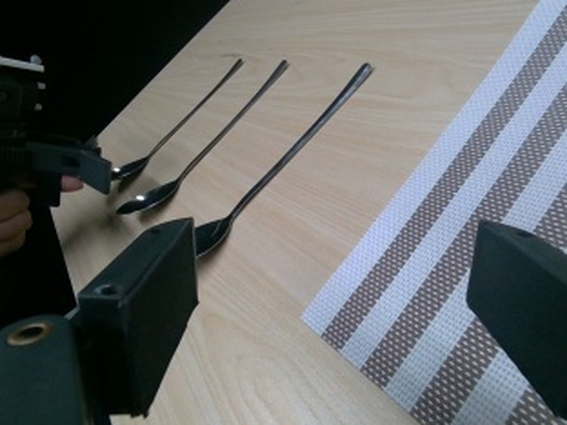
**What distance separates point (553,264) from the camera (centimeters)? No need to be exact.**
7 cm

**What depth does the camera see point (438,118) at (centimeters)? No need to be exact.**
19 cm

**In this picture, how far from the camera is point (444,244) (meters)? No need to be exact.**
0.15 m

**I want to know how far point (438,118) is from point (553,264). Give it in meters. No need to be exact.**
0.14 m

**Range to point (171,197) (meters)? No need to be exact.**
0.31 m

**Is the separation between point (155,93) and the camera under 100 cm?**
Yep

